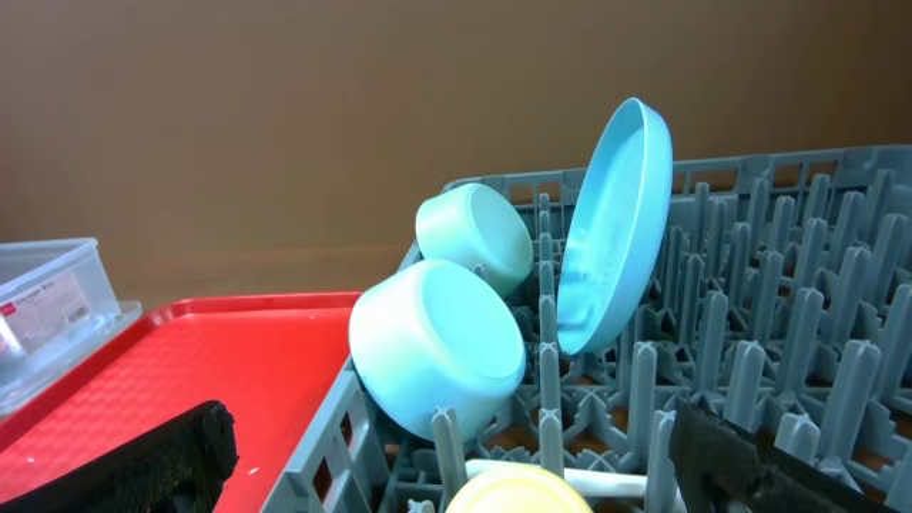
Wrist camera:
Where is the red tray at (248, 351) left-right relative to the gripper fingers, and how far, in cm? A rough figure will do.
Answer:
Left 21 centimetres
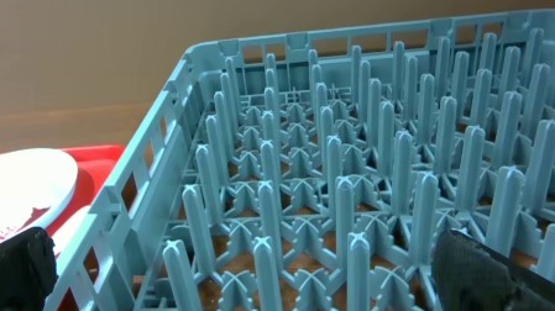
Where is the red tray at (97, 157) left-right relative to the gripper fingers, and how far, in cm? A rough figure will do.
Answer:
Left 19 centimetres
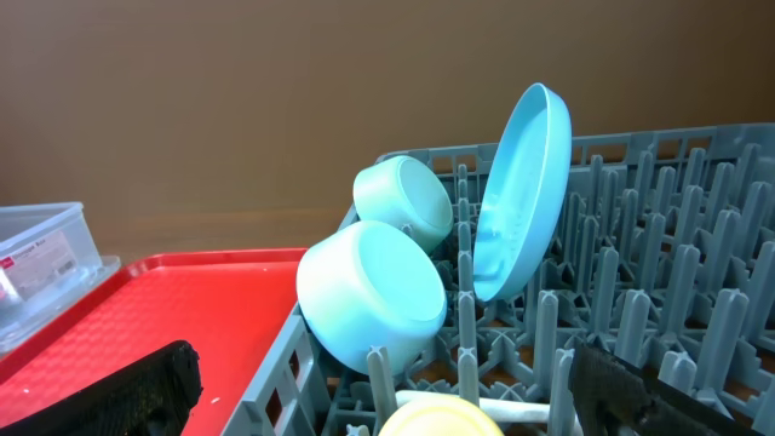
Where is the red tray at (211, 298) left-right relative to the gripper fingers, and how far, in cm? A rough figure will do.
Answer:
Left 21 centimetres
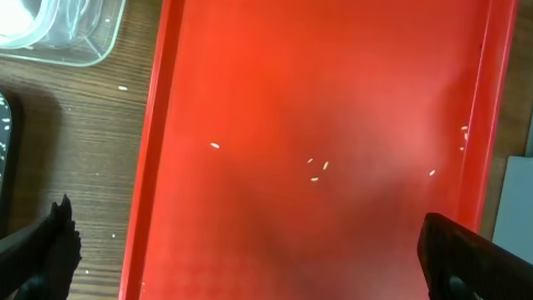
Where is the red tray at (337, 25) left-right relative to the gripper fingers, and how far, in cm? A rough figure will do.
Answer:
Right 7 centimetres
